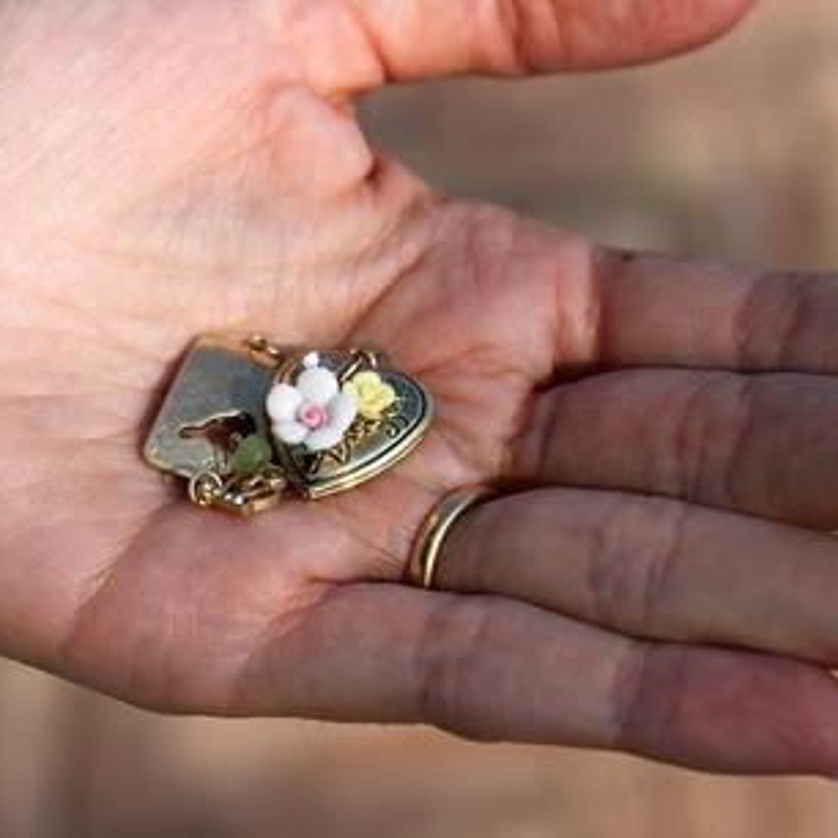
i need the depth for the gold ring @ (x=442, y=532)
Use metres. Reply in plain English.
About 0.293 m from the camera.
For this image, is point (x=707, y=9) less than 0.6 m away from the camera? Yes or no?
yes
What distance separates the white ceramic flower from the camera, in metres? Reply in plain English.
Maybe 0.310 m.
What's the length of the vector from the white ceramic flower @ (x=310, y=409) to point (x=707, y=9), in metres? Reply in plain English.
About 0.077 m, straight-line.
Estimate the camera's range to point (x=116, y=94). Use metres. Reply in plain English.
The camera is 0.336 m from point (x=116, y=94).
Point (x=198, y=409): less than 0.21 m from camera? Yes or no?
no
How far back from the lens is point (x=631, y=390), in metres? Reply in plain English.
The depth is 0.298 m.
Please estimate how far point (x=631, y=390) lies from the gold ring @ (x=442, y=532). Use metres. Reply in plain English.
0.029 m or so.
